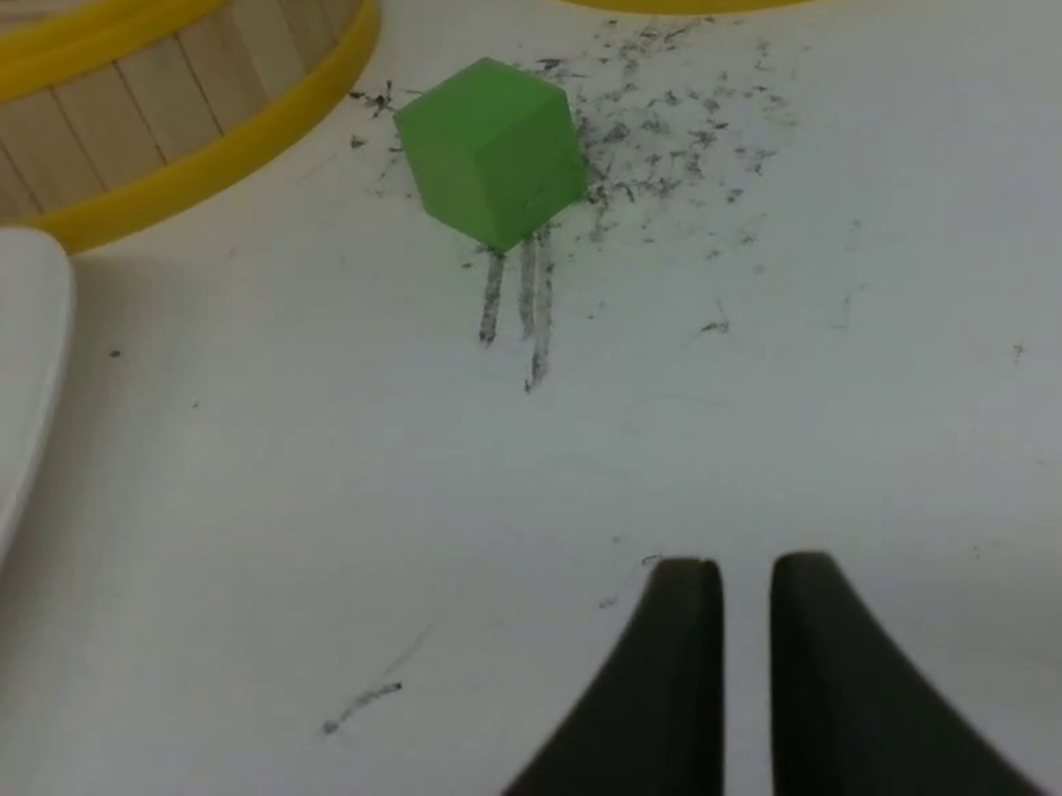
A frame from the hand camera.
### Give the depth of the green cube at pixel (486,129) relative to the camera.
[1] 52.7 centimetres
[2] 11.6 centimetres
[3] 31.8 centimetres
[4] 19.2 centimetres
3

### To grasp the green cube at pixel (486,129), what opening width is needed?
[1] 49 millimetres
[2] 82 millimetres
1

